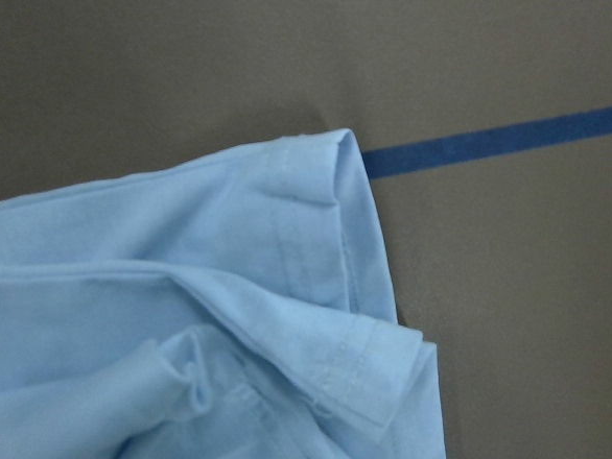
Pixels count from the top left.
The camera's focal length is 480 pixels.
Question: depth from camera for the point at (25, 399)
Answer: It's about 153 millimeters away.

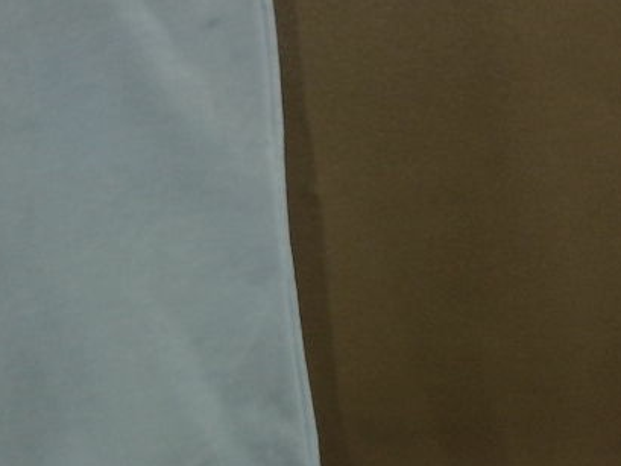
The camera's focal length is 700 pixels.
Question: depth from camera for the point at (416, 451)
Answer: It's about 151 millimeters away.

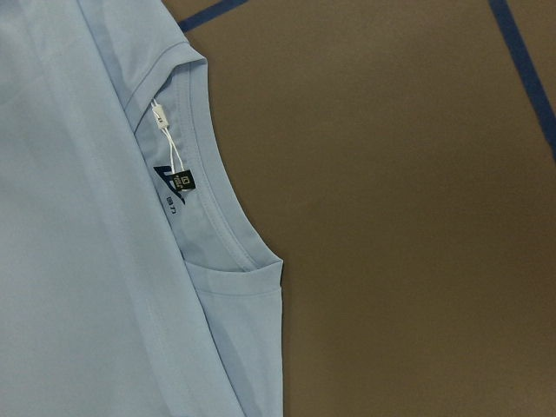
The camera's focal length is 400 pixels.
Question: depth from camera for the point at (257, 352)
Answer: It's about 278 millimeters away.

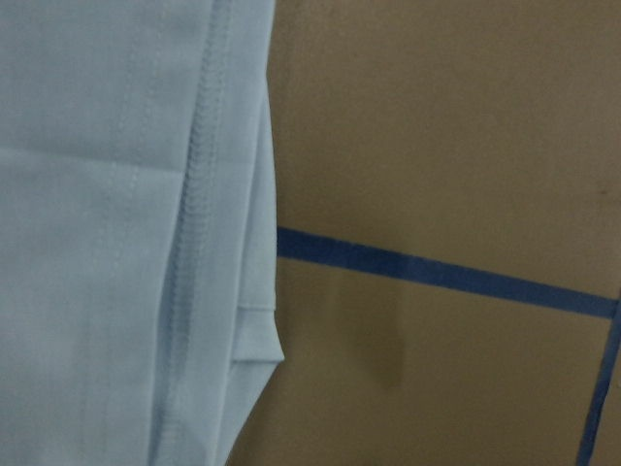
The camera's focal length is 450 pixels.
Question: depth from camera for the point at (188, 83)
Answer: It's about 132 millimeters away.

